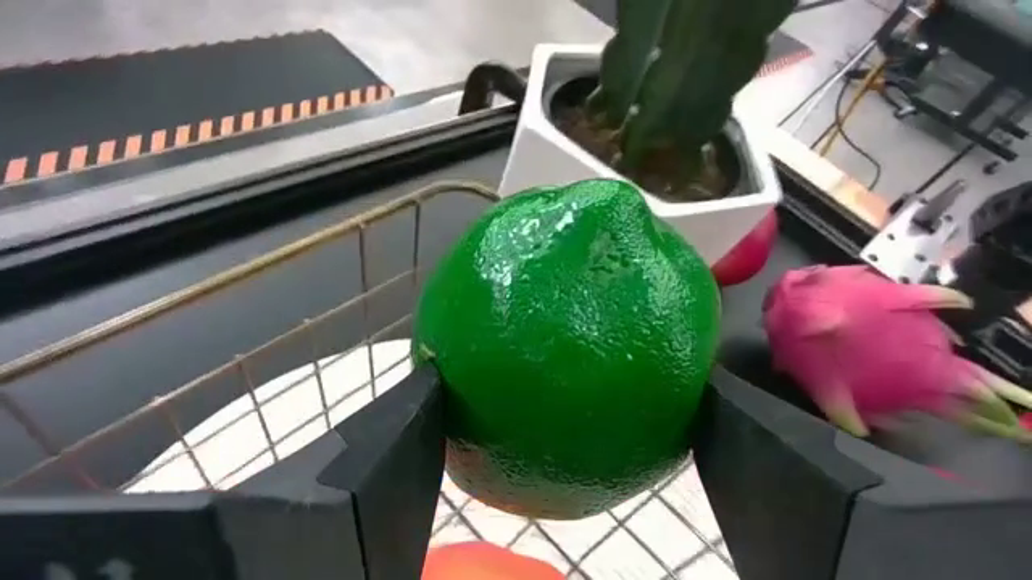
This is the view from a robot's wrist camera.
Query: Would taping a card over the left half of the image leave the pink dragonfruit mostly uncovered?
Result: Yes
Query: Shifting the glossy green fruit at (568, 347) which way, right or left in the camera view, would widen the horizontal gap between it and the pink dragonfruit?
Result: Left
